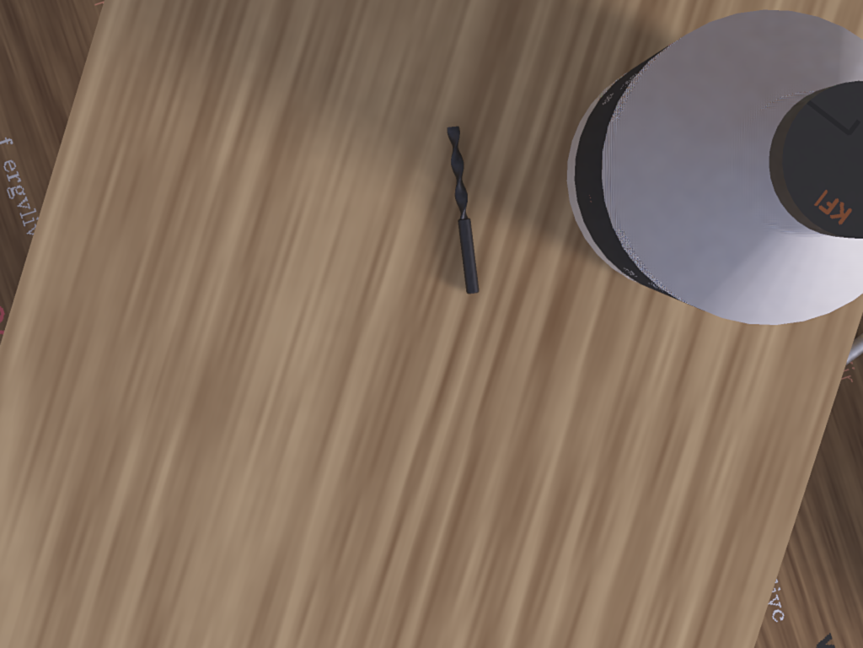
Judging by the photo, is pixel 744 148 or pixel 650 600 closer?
pixel 744 148

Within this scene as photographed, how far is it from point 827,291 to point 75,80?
599 mm

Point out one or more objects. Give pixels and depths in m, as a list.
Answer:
- bottle (732,169): 0.486 m

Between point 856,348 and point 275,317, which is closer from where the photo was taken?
point 275,317

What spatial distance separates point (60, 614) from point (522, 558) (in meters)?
0.15

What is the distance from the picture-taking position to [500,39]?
72.1 cm

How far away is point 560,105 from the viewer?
722mm

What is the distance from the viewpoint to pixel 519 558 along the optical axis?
0.73 metres

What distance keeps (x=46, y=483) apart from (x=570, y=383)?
0.17 m

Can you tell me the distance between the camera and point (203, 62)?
0.72 meters

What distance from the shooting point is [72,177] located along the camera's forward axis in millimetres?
724

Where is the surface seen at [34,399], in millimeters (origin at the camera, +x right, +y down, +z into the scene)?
(-130, 25, 728)

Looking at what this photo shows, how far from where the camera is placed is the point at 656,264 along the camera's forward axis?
0.54m

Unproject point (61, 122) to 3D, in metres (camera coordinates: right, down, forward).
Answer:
(-0.175, -0.095, 1.053)

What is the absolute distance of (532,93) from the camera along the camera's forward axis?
2.368 ft

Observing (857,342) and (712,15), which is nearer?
(712,15)

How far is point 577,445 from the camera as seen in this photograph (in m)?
0.73

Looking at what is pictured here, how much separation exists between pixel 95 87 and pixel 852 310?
0.26 meters
